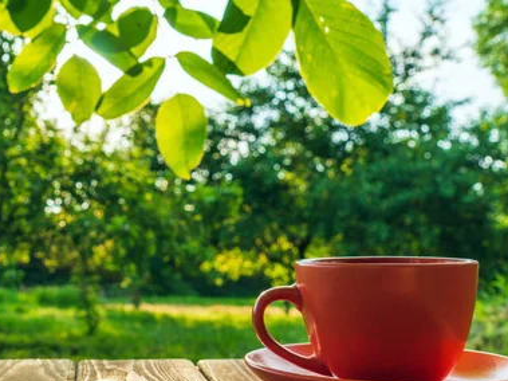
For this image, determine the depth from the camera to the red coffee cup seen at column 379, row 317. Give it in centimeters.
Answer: 56.4 centimeters
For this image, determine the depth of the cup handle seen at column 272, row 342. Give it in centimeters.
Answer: 61.9 centimeters
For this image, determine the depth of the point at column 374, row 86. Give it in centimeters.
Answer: 49.7 centimeters
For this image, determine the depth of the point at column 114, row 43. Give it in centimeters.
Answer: 53.5 centimeters
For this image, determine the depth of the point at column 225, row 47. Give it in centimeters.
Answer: 51.7 centimeters
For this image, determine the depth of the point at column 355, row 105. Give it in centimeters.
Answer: 50.0 centimeters
